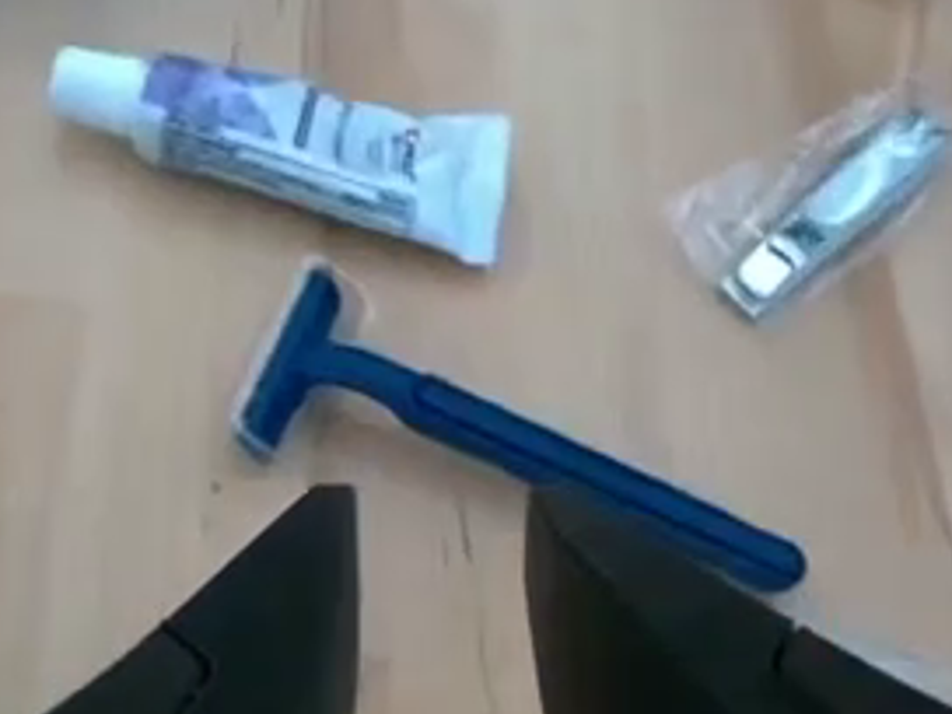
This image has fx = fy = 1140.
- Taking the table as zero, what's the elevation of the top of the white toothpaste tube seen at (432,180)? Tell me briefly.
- Its top is 2.0 cm up.
